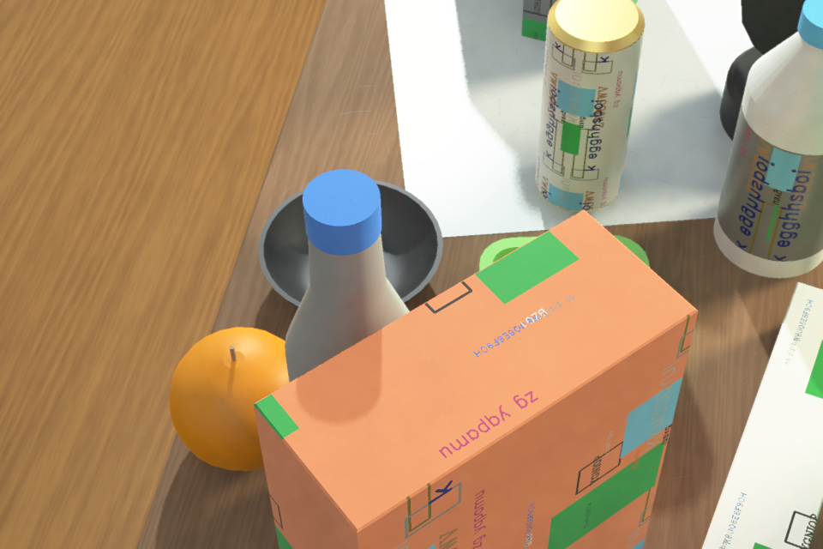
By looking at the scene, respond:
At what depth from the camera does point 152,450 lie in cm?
167.4

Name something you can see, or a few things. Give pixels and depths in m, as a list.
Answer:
- can (587, 100): 0.757 m

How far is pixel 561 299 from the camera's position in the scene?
531mm

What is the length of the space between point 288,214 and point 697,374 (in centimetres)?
25.3

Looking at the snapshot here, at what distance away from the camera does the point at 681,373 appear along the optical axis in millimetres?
557

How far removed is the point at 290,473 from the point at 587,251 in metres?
0.148

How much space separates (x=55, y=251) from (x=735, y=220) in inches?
51.03

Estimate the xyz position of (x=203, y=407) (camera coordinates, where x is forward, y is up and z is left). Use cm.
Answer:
(67.2, -6.5, 10.2)

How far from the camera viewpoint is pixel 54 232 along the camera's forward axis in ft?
6.260

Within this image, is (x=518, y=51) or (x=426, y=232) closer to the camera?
(x=426, y=232)

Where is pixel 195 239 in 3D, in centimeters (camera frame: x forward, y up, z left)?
(189.6, 4.8, 30.0)

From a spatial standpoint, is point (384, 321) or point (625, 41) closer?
point (384, 321)

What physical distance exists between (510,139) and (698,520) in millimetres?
289

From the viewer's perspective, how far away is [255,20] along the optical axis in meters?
2.198

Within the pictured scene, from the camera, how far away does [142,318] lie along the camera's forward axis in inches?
71.15

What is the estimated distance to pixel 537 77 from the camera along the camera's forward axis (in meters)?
0.910

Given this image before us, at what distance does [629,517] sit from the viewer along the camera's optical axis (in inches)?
24.81

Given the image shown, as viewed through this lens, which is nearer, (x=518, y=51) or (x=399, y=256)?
(x=399, y=256)
